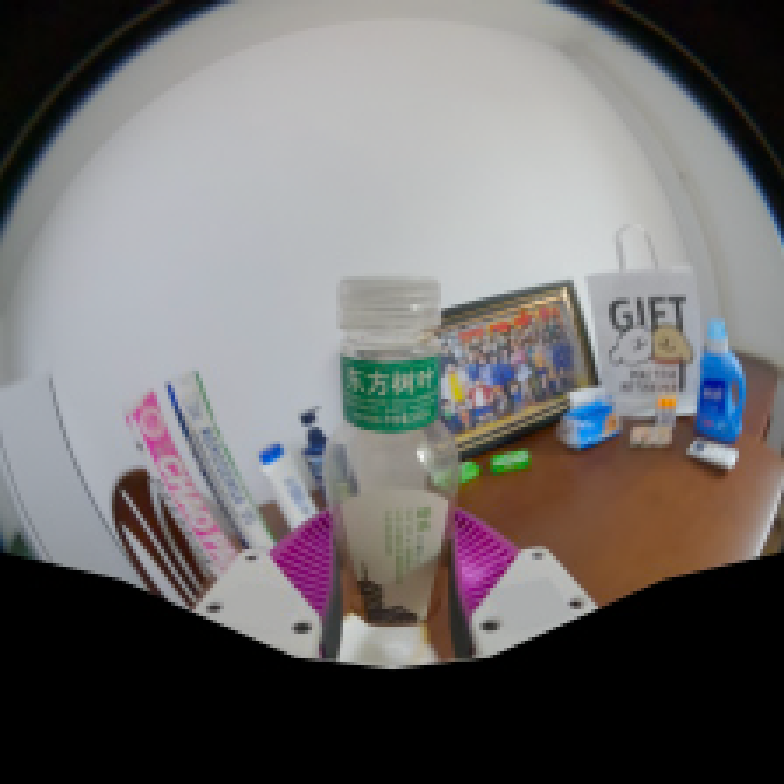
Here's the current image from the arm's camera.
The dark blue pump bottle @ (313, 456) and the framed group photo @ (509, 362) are 0.495 m apart.
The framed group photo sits 0.701 m from the camera.
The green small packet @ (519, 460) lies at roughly 0.583 m from the camera.
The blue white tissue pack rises 0.106 m from the table.
